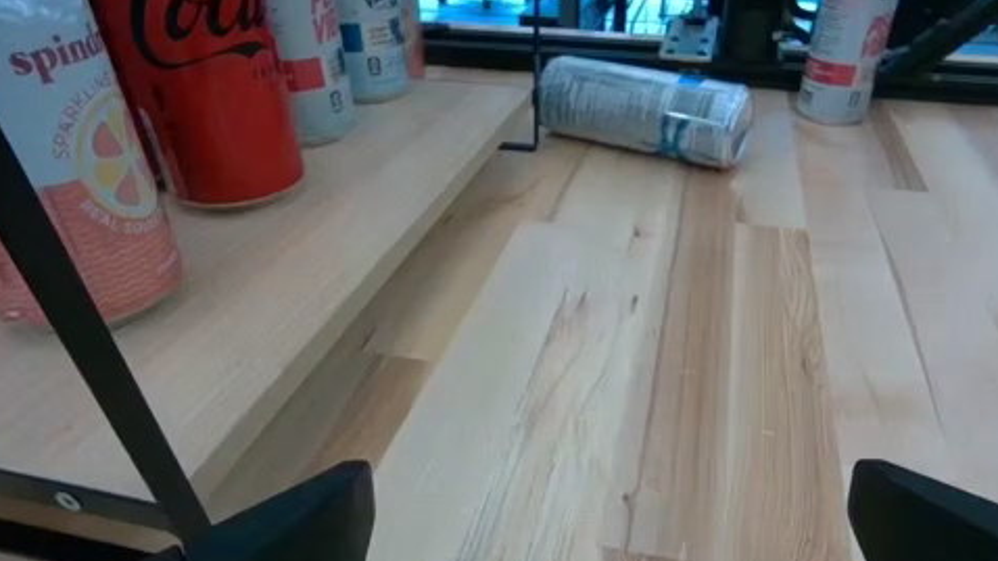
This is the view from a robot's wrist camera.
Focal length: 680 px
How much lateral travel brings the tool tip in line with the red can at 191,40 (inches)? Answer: Best guess: 6.4 in to the left.
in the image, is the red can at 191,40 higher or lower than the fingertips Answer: The red can at 191,40 is higher in the image.
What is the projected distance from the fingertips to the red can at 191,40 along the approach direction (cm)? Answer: Approx. 21.6 cm.
